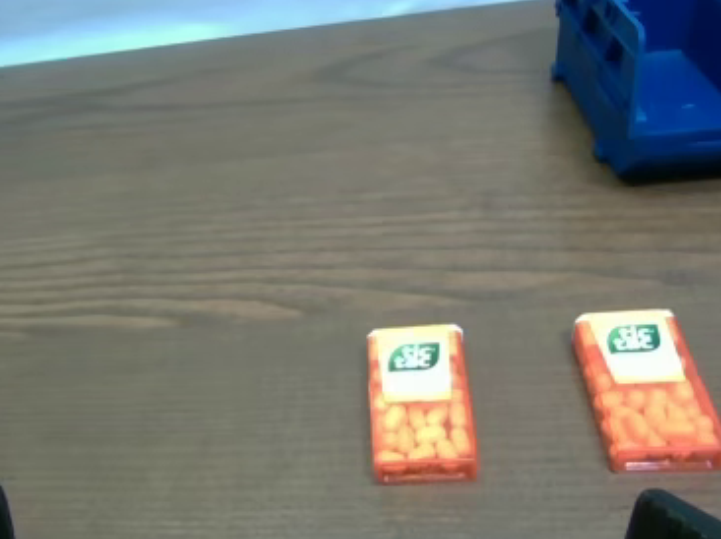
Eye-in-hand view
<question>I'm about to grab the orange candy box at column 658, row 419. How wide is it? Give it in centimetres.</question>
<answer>Maybe 3.9 centimetres.</answer>
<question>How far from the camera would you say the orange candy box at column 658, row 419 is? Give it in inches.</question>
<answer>About 8.6 inches.</answer>
